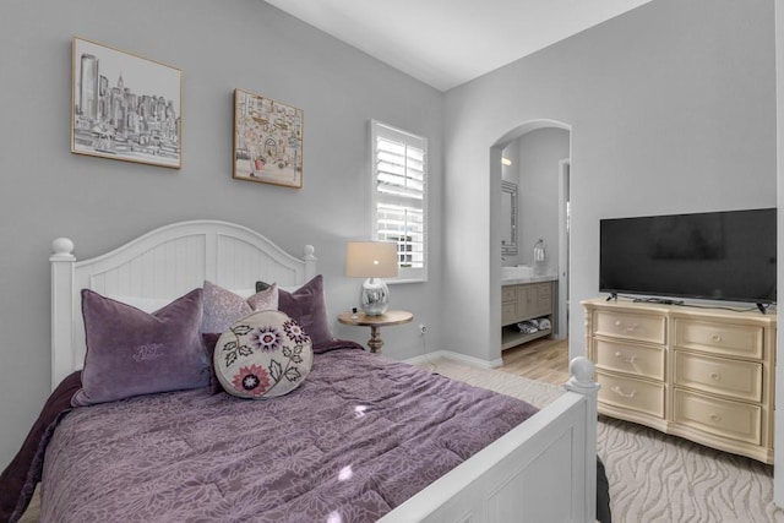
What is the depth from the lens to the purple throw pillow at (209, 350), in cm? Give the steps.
Edges: (211, 333), (213, 393)
Physical span parallel to the image plane ~ 26.7 cm
Span in the image = sqrt((213 - 211)**2 + (393 - 333)**2) = 60 px
Focal length ~ 380 px
Depth = focal length * physical span / span in the image = 380 * 26.7 / 60 = 169.1 cm
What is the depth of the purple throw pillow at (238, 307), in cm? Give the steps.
Edges: (202, 306), (277, 306)
Physical span parallel to the image plane ~ 38.2 cm
Span in the image = 277 - 202 = 75 px
Depth = focal length * physical span / span in the image = 380 * 38.2 / 75 = 193.5 cm
